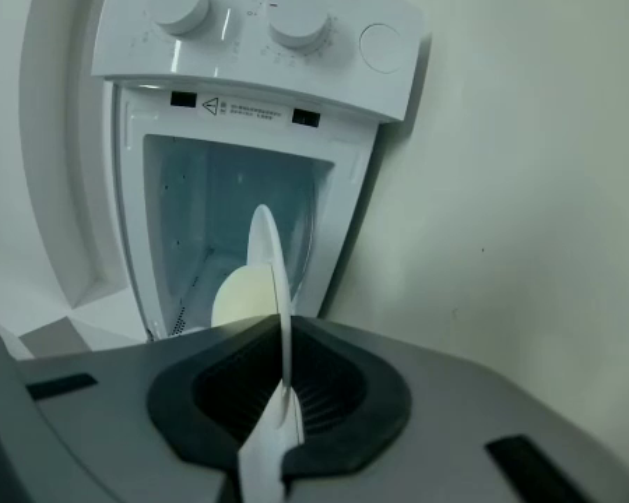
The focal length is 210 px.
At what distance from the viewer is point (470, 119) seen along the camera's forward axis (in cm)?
10.0

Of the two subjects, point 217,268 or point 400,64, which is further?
point 217,268

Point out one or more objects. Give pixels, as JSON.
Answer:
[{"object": "plate", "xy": [270, 261]}, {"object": "food", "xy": [231, 294]}]

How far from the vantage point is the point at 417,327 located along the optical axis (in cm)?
14.6

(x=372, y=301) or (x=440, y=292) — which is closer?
(x=440, y=292)

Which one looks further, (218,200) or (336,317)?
(218,200)

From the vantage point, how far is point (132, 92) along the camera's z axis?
10.6cm

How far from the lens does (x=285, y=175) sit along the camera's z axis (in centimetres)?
42.0

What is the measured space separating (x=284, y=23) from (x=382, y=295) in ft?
0.712

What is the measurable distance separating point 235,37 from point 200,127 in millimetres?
78

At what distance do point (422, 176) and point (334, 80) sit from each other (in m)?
0.095

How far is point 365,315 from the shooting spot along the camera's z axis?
0.709ft

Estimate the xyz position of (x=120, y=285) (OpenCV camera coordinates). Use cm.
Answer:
(-70.3, 15.7, 60.3)

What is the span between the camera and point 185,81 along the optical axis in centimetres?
10.1

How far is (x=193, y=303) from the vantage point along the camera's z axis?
33.8cm

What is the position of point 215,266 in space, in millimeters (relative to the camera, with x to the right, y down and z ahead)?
(-222, 38, 451)

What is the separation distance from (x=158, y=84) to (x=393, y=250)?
23.5 centimetres

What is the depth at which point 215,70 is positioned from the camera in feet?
0.310
